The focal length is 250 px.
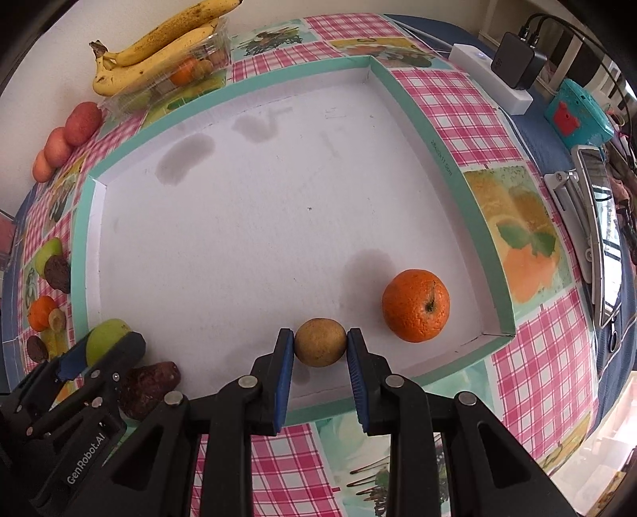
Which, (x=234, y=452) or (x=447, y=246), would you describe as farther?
(x=447, y=246)

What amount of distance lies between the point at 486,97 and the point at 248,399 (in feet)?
1.025

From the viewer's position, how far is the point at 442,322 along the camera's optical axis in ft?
0.348

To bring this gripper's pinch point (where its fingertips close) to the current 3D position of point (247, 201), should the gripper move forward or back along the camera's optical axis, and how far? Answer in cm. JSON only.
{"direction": "forward", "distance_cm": 2.2}

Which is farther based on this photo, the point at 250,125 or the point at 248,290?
the point at 250,125

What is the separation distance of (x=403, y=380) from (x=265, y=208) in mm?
124

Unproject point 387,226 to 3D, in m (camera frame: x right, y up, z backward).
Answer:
(0.042, 0.028, -0.141)

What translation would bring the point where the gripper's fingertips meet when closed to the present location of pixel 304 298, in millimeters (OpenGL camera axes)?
(-9, 22, -8)

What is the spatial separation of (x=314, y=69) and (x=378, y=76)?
5.2cm

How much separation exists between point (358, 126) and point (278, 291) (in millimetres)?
132

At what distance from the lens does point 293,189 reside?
150mm

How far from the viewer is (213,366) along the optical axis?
0.133 metres

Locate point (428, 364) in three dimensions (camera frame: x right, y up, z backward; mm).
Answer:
(64, -52, -123)

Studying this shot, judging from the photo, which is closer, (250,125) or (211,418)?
(211,418)

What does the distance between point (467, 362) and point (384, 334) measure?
0.162ft

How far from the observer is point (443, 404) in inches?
2.66

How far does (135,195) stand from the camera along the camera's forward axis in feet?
0.537

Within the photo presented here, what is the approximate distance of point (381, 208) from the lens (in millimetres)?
143

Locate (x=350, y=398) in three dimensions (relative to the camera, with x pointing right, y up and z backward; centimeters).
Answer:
(1.7, -6.4, -11.3)

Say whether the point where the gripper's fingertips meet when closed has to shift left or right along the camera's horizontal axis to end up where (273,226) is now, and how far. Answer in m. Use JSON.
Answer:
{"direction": "left", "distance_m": 0.028}

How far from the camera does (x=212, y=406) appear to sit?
6.8 cm

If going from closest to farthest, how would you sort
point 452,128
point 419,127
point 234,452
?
point 234,452 < point 419,127 < point 452,128

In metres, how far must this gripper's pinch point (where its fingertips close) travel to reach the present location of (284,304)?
0.029

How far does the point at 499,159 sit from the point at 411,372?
0.614ft

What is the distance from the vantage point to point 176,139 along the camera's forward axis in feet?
0.556

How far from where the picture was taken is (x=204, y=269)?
0.475 ft

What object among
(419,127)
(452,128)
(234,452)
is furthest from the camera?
(452,128)
